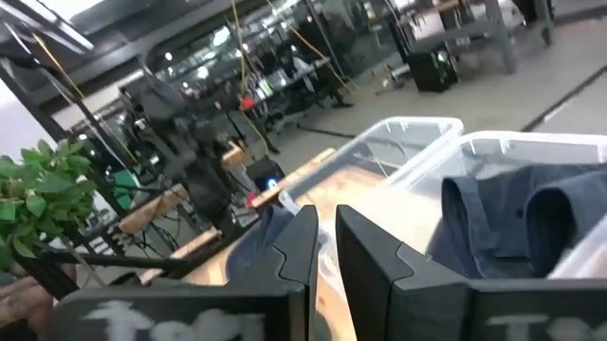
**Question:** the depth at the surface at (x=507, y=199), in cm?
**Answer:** 33.2 centimeters

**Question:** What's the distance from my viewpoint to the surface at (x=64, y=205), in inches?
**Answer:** 20.4 inches

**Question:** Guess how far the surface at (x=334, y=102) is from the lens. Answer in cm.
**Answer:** 497.6 centimeters

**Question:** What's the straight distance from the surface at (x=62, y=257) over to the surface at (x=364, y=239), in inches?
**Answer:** 31.5 inches

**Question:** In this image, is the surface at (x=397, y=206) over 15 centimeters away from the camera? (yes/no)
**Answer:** yes

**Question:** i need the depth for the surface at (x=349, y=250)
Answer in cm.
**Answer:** 8.5 centimeters

